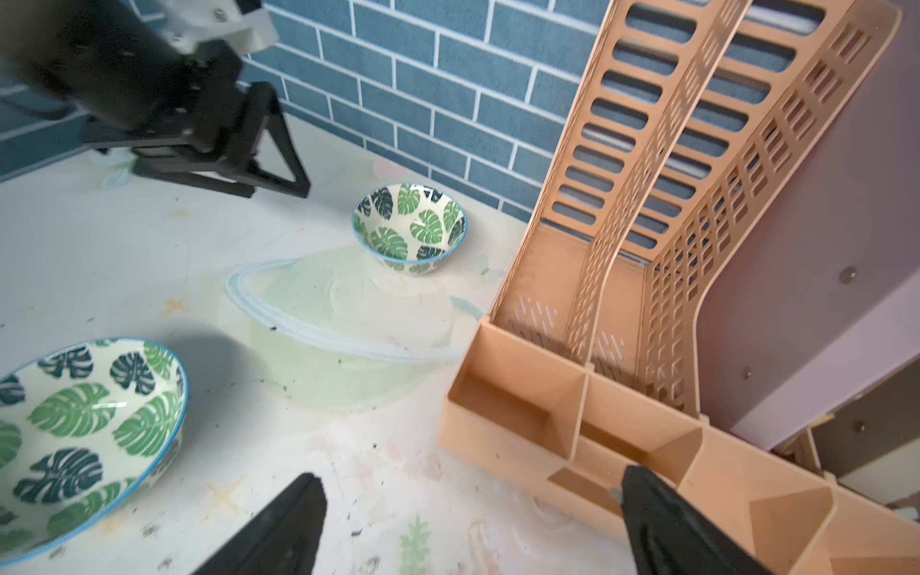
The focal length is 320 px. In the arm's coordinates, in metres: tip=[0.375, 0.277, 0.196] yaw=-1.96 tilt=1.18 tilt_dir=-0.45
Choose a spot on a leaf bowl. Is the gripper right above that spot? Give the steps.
Leaf bowl: pixel (407, 220)
Spot straight below the gripper: (430, 549)
Offset right in the image: about -0.052 m
Offset up in the image: about 0.312 m
Image right, in the arm's axes = (cos(yaw), sin(yaw)) = (cos(-1.96), sin(-1.96)) = (-0.379, -0.925)
Image up, in the arm's axes = (-sin(yaw), cos(yaw)) = (0.925, -0.379)
Move = offset right * image right + offset up * image up = -0.052 * (-0.379, -0.925) + 0.312 * (0.925, -0.379) = (0.308, -0.070) m
Goal = tip + move = (0.375, 0.277) + (0.308, -0.070) = (0.683, 0.207) m
Length of the move = sqrt(0.308^2 + (-0.070)^2) = 0.316 m
Lined up (within 0.02 m)? 0.316 >= 0.02, so no
